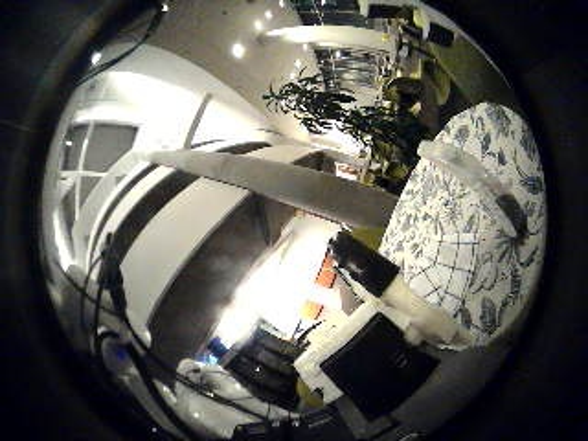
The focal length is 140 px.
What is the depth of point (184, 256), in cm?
144.8
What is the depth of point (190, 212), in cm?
196.1
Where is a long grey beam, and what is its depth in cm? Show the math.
Location: (258, 175)
Edges: (267, 197), (277, 162)
Apparent size = sqrt((277 - 267)^2 + (197 - 162)^2) = 36 px
Actual size ≈ 59.0 cm
Depth = focal length * actual size / apparent size = 140 * 59.0 / 36 = 229.4 cm
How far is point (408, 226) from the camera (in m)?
0.48
